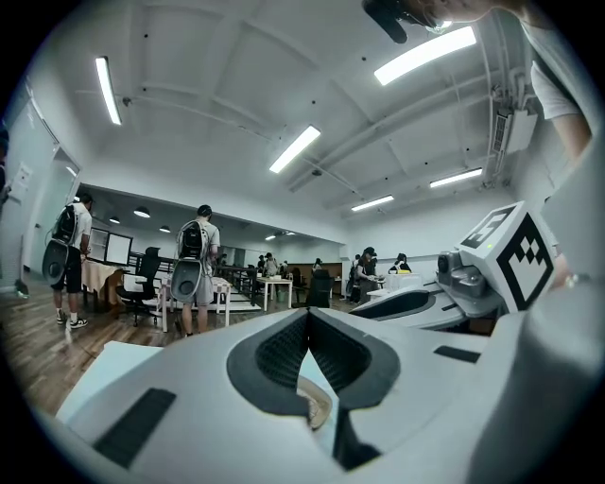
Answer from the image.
> How far does pixel (268,148) lie from the point of view of this shot (cm)? Leave out the unit.
283
> Please tell me the depth of pixel (240,244) as seen from the camera. Use cm. Leave out the unit.
521
> Estimate the distance between the camera and pixel (306,276). Use cm. Leave out the unit.
514
> Give me the depth of pixel (427,231). Use cm. Leave out the unit.
339
